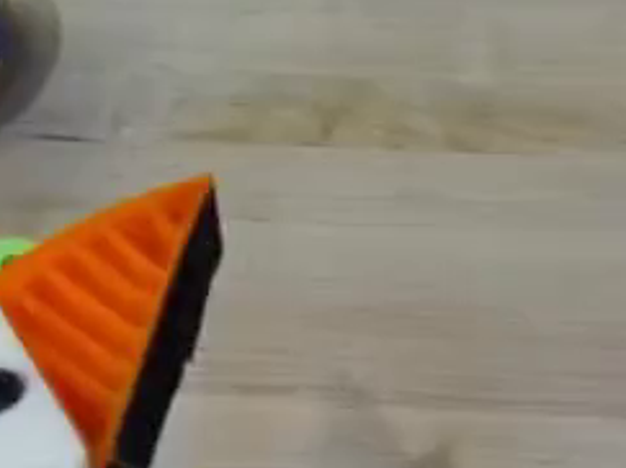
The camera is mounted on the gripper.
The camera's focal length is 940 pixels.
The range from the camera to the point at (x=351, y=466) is 43.8 cm.
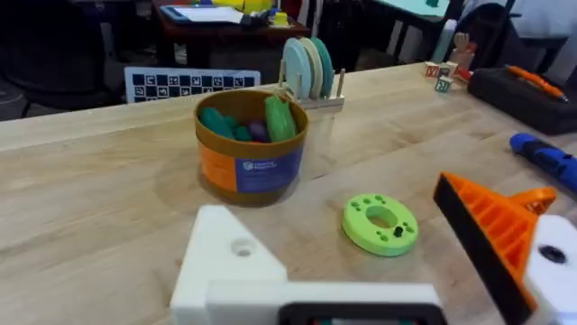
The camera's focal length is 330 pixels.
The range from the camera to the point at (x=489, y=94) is 77.7 cm.
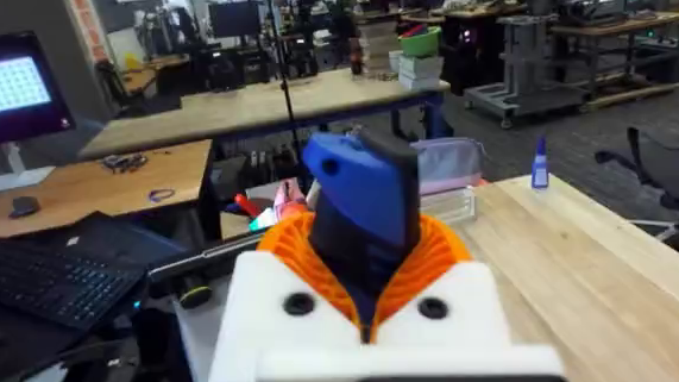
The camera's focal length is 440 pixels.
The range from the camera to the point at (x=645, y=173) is 162.3 cm.
